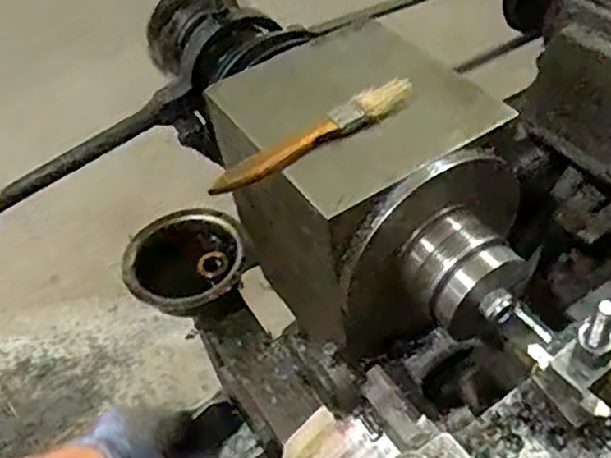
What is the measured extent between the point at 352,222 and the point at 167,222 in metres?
0.39

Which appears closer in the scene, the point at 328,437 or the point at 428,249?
the point at 428,249

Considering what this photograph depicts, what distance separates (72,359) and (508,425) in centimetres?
137.9

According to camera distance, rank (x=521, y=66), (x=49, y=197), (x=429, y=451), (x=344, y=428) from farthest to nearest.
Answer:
1. (x=49, y=197)
2. (x=521, y=66)
3. (x=344, y=428)
4. (x=429, y=451)

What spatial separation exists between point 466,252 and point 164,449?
1.185 ft

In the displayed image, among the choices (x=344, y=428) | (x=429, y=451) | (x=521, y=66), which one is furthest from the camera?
(x=521, y=66)

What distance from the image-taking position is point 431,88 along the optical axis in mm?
664

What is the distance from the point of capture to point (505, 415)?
387 mm

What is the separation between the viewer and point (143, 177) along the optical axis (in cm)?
174.2

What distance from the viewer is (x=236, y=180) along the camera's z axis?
1.336 ft

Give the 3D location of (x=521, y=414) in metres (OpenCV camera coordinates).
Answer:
(0.129, 0.110, 0.386)

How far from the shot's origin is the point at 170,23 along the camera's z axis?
649 millimetres

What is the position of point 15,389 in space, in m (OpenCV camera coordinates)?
(-0.667, 0.368, 1.534)

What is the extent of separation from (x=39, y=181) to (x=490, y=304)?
40.5 cm

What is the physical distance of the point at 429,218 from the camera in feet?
1.38

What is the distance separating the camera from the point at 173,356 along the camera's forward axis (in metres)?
1.53

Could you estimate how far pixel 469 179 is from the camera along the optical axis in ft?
1.37

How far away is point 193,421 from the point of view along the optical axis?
632mm

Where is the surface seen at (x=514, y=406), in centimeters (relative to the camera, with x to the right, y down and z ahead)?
(12.5, 10.6, 38.9)

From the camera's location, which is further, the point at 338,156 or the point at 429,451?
the point at 338,156

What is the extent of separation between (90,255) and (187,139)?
1.39 meters

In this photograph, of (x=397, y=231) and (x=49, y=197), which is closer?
(x=397, y=231)

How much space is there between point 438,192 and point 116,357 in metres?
1.33
